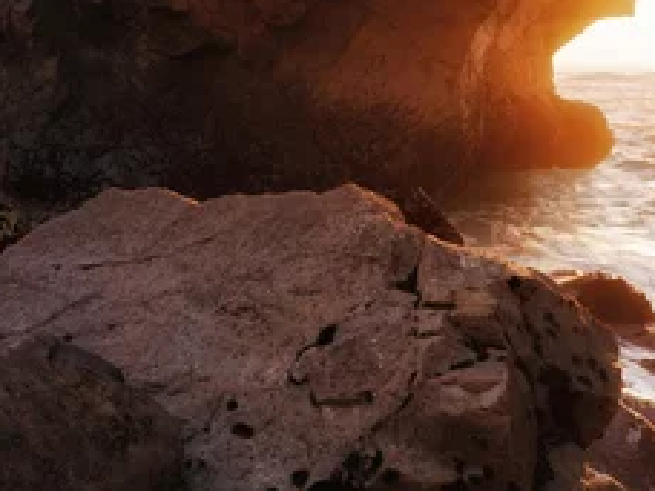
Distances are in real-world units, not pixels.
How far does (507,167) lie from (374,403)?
13168 mm

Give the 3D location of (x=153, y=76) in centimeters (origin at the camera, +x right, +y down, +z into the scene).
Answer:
(-176, -173, 836)

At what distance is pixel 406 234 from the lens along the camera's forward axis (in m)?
3.26

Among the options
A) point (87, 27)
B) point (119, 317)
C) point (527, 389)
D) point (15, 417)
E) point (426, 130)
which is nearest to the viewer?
point (15, 417)

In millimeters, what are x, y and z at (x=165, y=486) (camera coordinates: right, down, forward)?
(-479, 693, 2494)

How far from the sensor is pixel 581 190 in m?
13.7

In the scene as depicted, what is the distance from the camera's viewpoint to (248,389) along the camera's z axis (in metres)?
2.96

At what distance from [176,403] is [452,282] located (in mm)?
1027

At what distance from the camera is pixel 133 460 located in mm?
2425

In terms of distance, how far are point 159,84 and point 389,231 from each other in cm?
571

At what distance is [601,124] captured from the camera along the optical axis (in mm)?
17056

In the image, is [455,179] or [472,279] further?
[455,179]

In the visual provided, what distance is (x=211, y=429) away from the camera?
2.87 m

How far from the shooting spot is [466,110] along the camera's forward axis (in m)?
11.3

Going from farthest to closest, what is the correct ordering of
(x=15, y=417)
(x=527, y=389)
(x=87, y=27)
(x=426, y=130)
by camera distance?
(x=426, y=130) → (x=87, y=27) → (x=527, y=389) → (x=15, y=417)

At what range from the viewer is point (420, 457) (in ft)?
8.67

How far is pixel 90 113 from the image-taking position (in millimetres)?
8522

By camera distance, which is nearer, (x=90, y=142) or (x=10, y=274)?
(x=10, y=274)

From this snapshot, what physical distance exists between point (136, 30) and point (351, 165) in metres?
2.93

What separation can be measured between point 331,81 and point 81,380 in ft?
23.4

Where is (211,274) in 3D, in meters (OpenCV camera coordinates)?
(-0.48, 0.11, 3.46)

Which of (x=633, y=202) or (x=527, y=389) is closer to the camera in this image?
(x=527, y=389)

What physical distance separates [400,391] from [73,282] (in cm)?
166
